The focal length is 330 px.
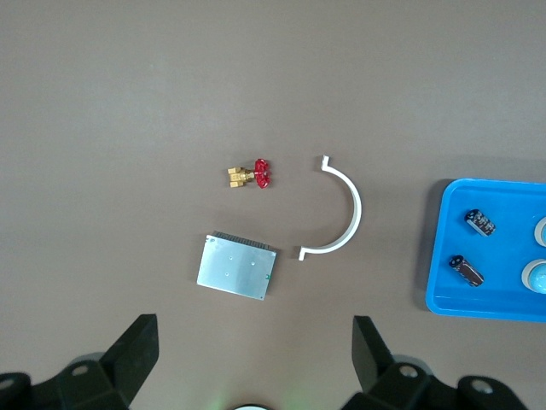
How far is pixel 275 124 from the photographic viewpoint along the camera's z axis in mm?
597

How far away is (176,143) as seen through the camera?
0.606m

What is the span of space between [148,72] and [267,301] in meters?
0.482

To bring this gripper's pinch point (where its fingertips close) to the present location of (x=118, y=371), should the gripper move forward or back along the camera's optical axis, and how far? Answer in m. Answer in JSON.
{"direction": "back", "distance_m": 0.049}

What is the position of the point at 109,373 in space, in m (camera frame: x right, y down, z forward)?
(-0.058, 0.057, 0.113)

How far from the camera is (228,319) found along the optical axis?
2.186ft

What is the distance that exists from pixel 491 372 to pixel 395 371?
76.3 cm

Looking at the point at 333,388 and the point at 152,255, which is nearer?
the point at 152,255

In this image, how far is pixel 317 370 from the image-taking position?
0.684m

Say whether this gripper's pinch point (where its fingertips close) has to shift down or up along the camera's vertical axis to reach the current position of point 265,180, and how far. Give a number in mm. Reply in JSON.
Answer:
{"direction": "up", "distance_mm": 111}

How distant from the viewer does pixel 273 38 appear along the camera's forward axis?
0.571 m

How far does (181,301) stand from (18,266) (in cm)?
33.0

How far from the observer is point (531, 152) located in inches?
23.62

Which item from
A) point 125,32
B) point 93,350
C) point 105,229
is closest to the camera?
point 125,32

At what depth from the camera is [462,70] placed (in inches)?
22.69

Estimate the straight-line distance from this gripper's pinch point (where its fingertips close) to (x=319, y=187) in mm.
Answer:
472

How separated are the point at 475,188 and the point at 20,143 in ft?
2.786

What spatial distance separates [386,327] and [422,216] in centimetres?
23.5

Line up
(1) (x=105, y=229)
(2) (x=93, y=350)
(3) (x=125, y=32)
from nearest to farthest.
(3) (x=125, y=32)
(1) (x=105, y=229)
(2) (x=93, y=350)

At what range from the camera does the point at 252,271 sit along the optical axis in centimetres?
60.7

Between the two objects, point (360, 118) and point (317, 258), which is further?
point (317, 258)

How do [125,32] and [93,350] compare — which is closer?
[125,32]

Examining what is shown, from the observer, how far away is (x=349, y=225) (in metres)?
0.610

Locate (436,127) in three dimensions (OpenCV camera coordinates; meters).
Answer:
(0.290, -0.146, 0.594)

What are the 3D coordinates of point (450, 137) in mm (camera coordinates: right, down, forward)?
(318, -130, 597)

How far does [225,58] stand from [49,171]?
1.281ft

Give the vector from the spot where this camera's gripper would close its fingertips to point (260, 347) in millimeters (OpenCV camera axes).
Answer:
(-21, 221, 512)
